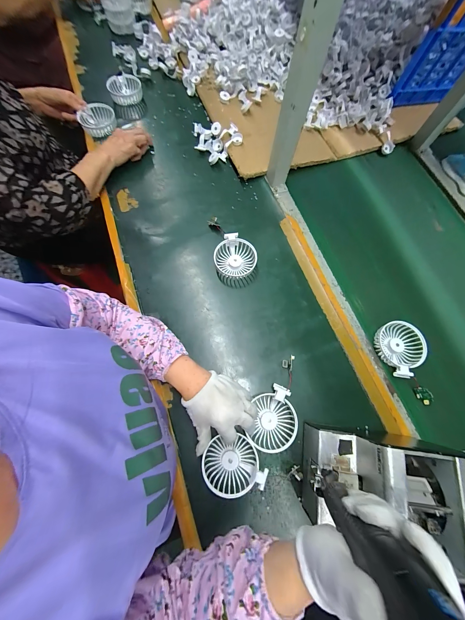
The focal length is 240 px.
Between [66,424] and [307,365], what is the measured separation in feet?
1.227

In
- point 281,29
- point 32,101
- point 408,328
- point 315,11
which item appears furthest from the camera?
point 281,29

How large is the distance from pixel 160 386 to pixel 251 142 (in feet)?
2.085

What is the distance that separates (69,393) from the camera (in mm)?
231

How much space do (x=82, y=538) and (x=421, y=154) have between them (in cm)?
99.8

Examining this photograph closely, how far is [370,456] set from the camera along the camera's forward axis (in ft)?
1.099

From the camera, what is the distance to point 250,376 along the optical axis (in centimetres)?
44.7

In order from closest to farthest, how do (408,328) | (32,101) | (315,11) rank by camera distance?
(315,11)
(408,328)
(32,101)

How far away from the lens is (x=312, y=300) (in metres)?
0.500

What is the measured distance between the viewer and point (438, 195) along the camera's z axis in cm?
58.8

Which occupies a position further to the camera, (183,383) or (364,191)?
(364,191)

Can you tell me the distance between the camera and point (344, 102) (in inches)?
25.15

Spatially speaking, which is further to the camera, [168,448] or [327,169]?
[327,169]

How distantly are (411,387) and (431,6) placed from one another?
82.6 centimetres

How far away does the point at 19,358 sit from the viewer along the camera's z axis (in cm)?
21.2

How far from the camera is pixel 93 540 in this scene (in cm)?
18.9

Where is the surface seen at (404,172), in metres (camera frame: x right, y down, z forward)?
(0.455, -0.363, 0.621)

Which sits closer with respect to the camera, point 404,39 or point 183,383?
point 183,383

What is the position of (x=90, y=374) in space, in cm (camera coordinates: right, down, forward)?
(-15.4, 7.0, 25.6)

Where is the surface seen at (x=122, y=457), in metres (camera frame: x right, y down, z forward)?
(-0.114, 0.152, 0.243)

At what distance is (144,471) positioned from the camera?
0.818 feet

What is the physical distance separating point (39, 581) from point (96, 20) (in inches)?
47.46

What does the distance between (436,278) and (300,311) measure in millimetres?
370
